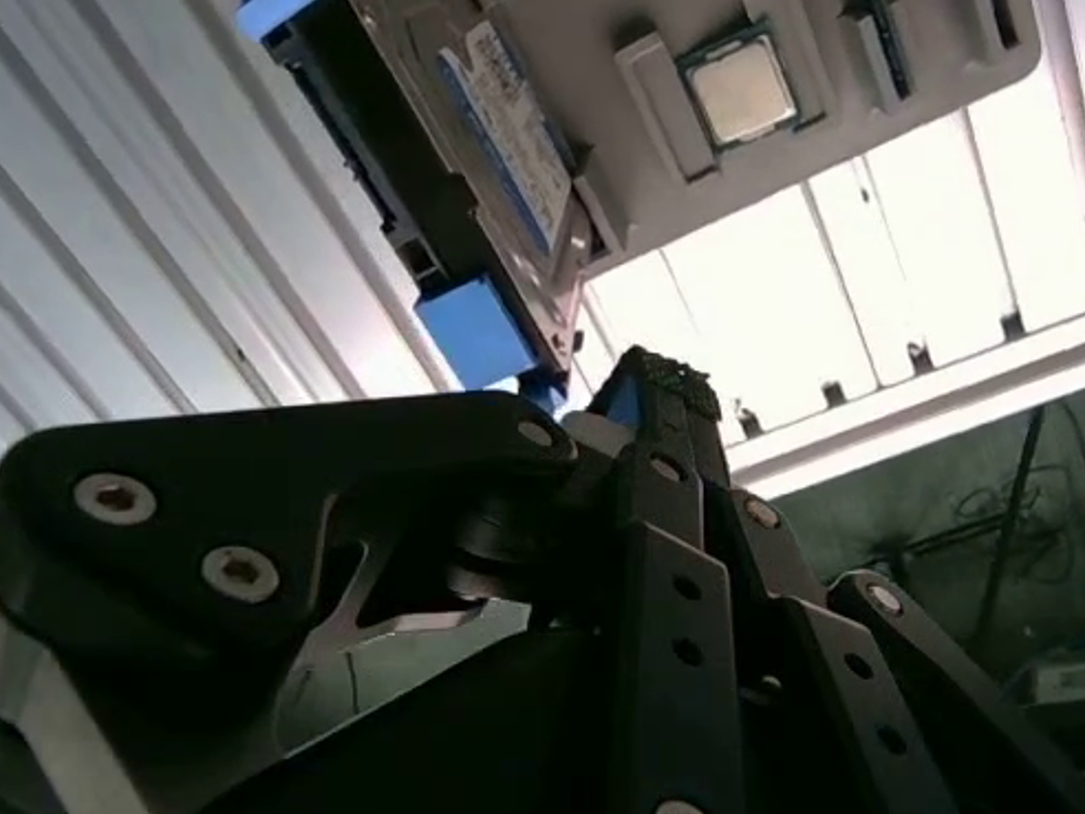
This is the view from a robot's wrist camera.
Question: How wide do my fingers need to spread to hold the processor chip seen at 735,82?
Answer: 3.1 centimeters

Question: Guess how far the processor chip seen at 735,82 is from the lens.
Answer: 31.2 centimeters

